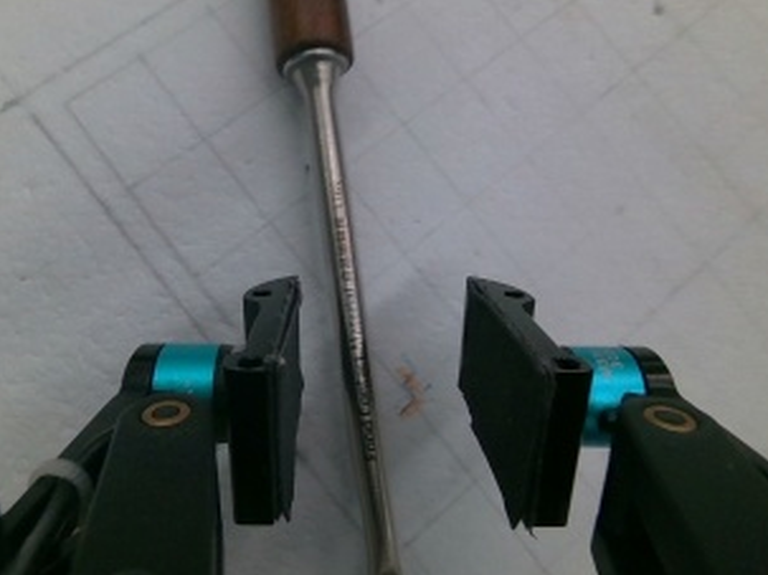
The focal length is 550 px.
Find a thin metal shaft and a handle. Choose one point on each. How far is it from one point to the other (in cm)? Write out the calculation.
Thin metal shaft: pixel (313, 69), depth ~ 11.9 cm
Handle: pixel (297, 36), depth ~ 11.6 cm
Difference across the image ~ 0.7 cm
Depth difference = 11.9 - 11.6 = 0.3 cm
Straight-line distance = sqrt(difference across the image**2 + depth difference**2) = sqrt(0.7**2 + 0.3**2) = 0.8 cm
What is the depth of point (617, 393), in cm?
7.7
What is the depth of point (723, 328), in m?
0.133
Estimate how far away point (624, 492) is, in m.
0.067
